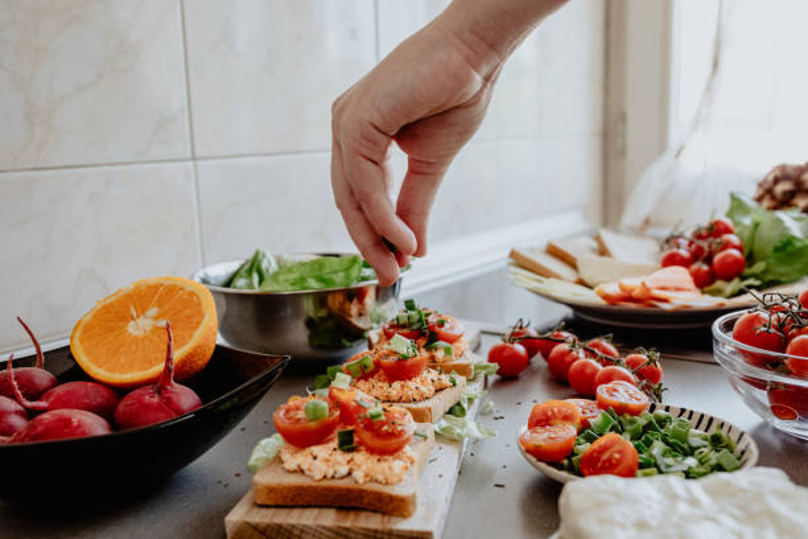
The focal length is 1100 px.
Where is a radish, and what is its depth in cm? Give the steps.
Pixel: (157, 398)
Opposite edges: (119, 427), (173, 381)
Size in pixels = sqrt((173 - 119)^2 + (427 - 381)^2) = 71 px
Physical size: about 3.9 cm
Distance from the camera = focal length * physical size / size in pixels = 1100 * 3.9 / 71 = 60.4 cm
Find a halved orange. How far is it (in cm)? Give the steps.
Pixel: (143, 332)
Opposite edges: (73, 354), (215, 311)
Size in pixels = sqrt((215 - 73)^2 + (354 - 311)^2) = 148 px
Physical size: about 8.9 cm
Distance from the camera = focal length * physical size / size in pixels = 1100 * 8.9 / 148 = 66.1 cm
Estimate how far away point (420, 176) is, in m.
0.76
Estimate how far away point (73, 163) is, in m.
0.82
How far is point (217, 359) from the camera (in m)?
0.67
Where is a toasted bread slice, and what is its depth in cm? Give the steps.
Pixel: (345, 486)
Opposite edges: (254, 494), (417, 478)
Size in pixels = sqrt((417 - 254)^2 + (494 - 478)^2) = 164 px
Physical size: about 8.5 cm
Distance from the camera = focal length * physical size / size in pixels = 1100 * 8.5 / 164 = 57.0 cm
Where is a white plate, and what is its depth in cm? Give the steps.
Pixel: (693, 418)
Opposite edges: (524, 457), (746, 433)
Size in pixels = sqrt((746 - 524)^2 + (457 - 433)^2) = 223 px
Physical size: about 12.4 cm
Distance from the camera = focal length * physical size / size in pixels = 1100 * 12.4 / 223 = 61.2 cm
